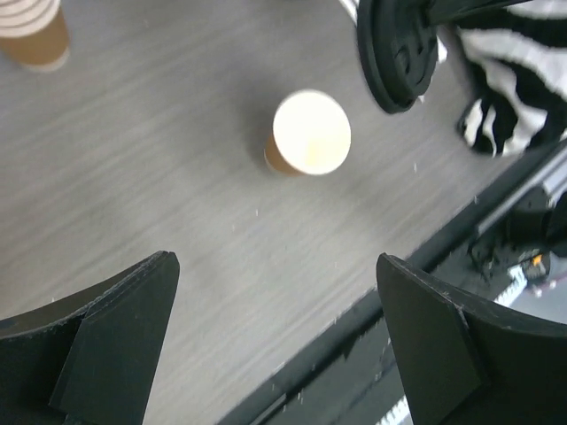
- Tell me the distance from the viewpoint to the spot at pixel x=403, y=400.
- about 18.5 inches
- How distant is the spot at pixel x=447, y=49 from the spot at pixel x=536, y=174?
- about 10.5 inches
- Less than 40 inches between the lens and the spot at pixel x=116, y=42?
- yes
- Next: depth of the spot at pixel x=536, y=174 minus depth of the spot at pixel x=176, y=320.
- about 8.0 inches
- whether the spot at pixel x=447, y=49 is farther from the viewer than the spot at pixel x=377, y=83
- yes
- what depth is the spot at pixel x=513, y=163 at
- about 23.0 inches
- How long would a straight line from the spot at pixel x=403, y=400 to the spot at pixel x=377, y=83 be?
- about 16.9 inches
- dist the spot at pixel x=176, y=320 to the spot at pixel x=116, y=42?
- about 12.9 inches
